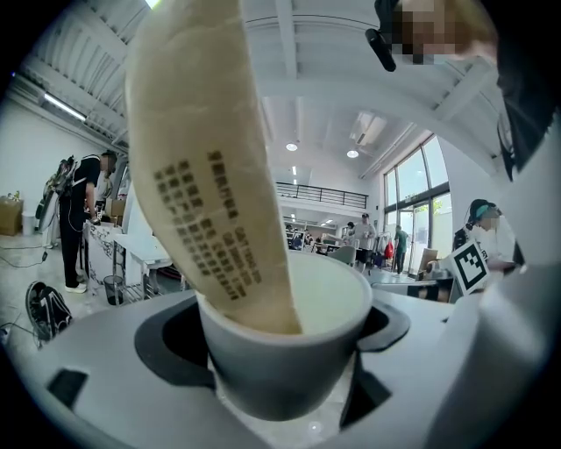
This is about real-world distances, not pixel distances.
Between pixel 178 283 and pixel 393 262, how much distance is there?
6151 mm

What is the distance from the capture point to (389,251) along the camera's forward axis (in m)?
4.010

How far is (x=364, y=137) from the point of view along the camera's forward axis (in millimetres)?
3935

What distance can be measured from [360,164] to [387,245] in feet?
14.394

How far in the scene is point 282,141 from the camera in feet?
21.494

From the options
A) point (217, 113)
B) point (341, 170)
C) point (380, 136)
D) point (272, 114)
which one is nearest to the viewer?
point (217, 113)

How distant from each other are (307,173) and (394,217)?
4.639m

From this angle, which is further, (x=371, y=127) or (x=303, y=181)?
(x=303, y=181)

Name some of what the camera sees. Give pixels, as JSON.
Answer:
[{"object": "grey cup", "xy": [282, 368]}]

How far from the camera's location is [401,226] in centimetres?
395.2

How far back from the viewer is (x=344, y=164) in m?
6.241

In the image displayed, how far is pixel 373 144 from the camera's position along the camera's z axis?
4.546 m

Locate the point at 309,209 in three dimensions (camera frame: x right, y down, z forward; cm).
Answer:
(152.3, -77.8, 662.9)

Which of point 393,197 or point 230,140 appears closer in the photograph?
point 230,140

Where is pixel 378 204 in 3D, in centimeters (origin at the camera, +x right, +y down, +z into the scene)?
(450.3, -90.0, 522.6)

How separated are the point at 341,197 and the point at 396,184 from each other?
2631 mm

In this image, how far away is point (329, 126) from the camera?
4.796 metres

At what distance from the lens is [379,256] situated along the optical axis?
173.76 inches
